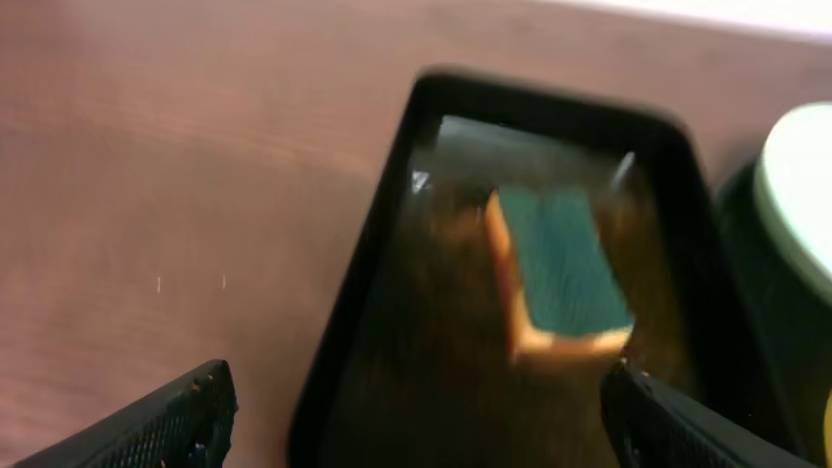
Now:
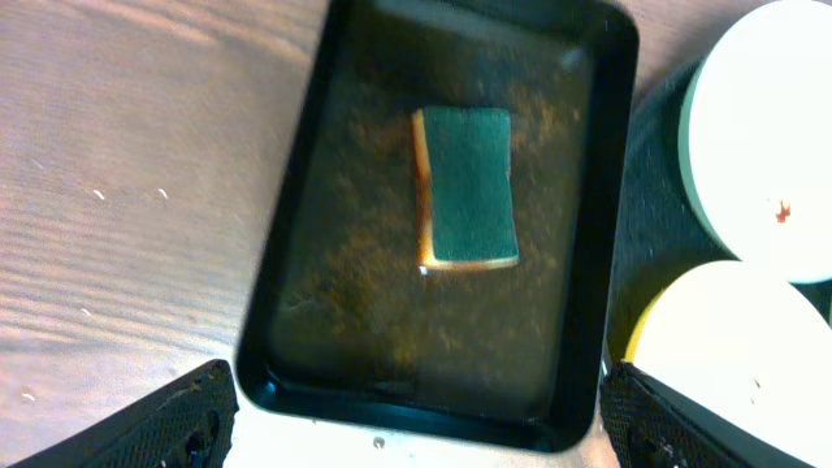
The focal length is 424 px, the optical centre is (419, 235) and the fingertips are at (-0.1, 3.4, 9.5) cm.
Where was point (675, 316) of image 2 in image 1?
out of view
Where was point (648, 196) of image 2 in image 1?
[763, 293]
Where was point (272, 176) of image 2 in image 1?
[340, 265]
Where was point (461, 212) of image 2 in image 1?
[553, 276]
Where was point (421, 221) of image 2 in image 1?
[507, 302]
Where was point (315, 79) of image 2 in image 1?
[387, 175]
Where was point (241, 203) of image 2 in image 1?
[305, 290]
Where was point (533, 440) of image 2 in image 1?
out of view
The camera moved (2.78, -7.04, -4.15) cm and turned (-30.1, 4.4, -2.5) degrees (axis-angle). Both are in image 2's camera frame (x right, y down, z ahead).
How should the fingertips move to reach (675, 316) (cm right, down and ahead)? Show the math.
Same point in image 1: out of view, so can't triangulate
Depth by eye ~ 27.0 cm
Right of the camera ~ 16.5 cm
Down from the camera ~ 5.2 cm
From the fingertips = (right, down, depth) - fingertips = (16.5, 5.2, 27.0) - (-0.1, 3.4, 9.5) = (16.6, 1.8, 17.5) cm
Would the fingertips close on that exact spot? no
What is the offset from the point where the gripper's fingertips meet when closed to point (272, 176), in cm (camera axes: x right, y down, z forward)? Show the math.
Same point in image 1: (340, 265)
Lens distortion: small
Corrected for the turn = (340, 265) rotated by (30.1, -4.4, 2.5) degrees = (298, 21)
Disparity in y = 21 - 176 = -155 px
Pixels from centre = 21 - 235 = -214 px
Depth = (focal length * move down - pixels from centre * move ahead) / disparity = (424 * (-7.04) - (-214) * (-4.15)) / (-155) = (-2984.96 - 888.1) / (-155) = -3873.06 / (-155) = 25.0 cm
Right of the camera = (x - centre x) * depth / focal length = (272 - 419) * 25.0 / 424 = -8.7 cm
Down from the camera = (y - centre y) * depth / focal length = (176 - 235) * 25.0 / 424 = -3.5 cm
From the fingertips = (right, down, depth) - fingertips = (-8.7, -3.5, 25.0) - (-0.1, 3.4, 9.5) = (-8.6, -6.9, 15.5) cm
Would the fingertips close on that exact spot? no
